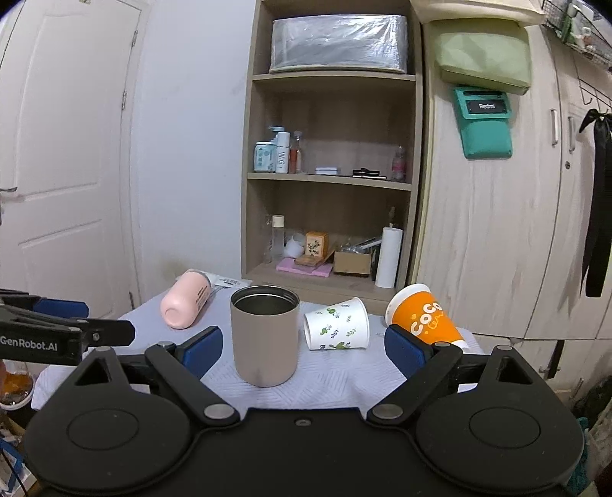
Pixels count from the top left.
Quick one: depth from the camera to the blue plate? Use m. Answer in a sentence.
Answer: I can't find the blue plate in this picture.
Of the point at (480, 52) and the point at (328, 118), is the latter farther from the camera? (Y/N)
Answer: Y.
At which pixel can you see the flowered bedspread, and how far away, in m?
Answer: The camera can't see the flowered bedspread from here.
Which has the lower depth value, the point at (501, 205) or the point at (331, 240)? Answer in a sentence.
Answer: The nearer one is the point at (501, 205).
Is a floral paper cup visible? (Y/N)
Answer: Y.
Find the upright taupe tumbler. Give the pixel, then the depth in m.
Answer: (265, 337), 0.286 meters
